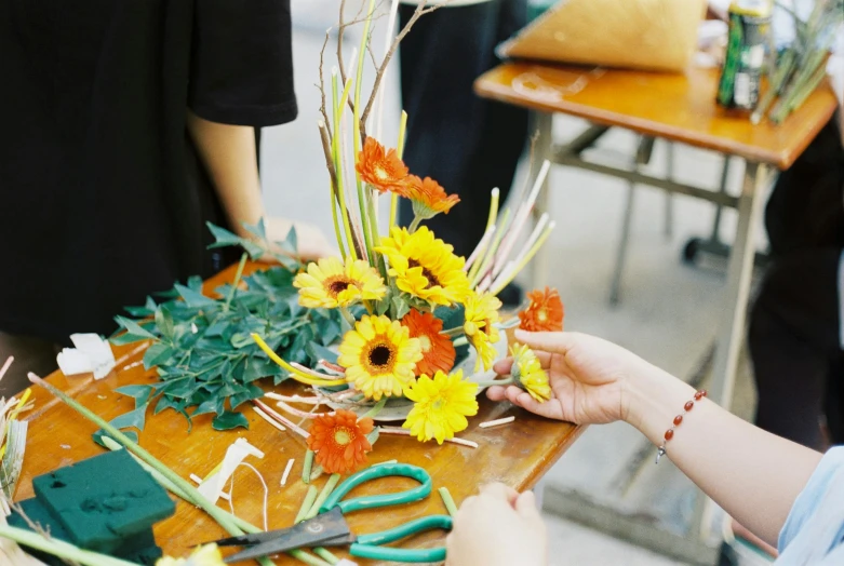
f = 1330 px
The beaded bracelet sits 44.1 inches from the camera.
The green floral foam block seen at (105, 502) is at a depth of 36.3 inches.
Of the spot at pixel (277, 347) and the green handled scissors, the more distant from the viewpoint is the spot at pixel (277, 347).
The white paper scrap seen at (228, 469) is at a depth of 40.2 inches.
